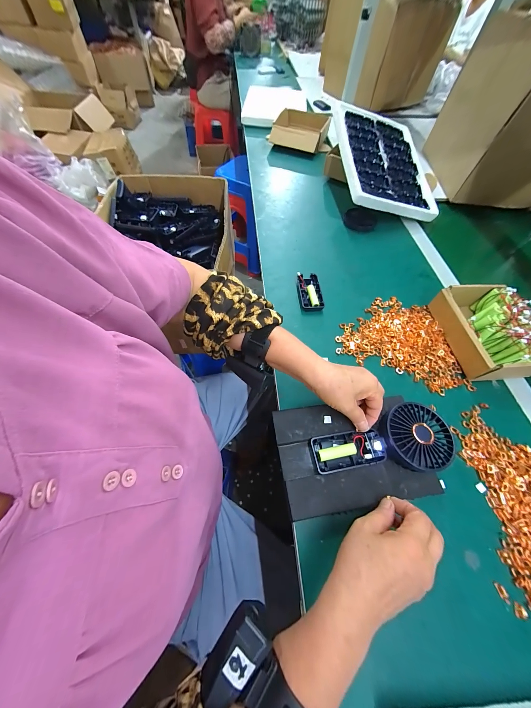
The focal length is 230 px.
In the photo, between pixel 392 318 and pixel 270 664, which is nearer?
pixel 270 664

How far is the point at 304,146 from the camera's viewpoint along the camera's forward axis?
2.528 feet

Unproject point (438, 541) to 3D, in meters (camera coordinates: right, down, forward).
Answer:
(0.173, 0.188, 0.231)

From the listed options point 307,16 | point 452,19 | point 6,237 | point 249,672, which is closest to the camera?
point 6,237

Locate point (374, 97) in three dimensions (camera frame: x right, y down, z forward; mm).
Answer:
(438, -1029, 928)

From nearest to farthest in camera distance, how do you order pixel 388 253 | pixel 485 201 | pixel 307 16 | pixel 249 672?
1. pixel 249 672
2. pixel 388 253
3. pixel 485 201
4. pixel 307 16

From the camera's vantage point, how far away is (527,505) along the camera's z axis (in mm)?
303

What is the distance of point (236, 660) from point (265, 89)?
1583 millimetres

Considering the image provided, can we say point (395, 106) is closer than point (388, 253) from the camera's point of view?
No

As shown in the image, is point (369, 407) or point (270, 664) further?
point (369, 407)

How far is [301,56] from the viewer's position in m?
1.35

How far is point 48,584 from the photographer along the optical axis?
0.13m

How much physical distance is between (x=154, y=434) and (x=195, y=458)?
2.54 inches

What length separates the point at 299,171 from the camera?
72.8 centimetres

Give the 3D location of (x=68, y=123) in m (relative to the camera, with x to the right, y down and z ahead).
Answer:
(-1.326, -1.550, 1.556)

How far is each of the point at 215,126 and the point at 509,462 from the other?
2.89 m

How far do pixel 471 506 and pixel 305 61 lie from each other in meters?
2.15

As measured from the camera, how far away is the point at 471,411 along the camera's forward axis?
14.50 inches

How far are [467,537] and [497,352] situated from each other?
0.29 m

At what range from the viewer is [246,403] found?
623 millimetres

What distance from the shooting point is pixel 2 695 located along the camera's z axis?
106 mm

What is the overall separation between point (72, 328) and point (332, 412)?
30.7 centimetres

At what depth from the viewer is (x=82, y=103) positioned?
5.705 ft
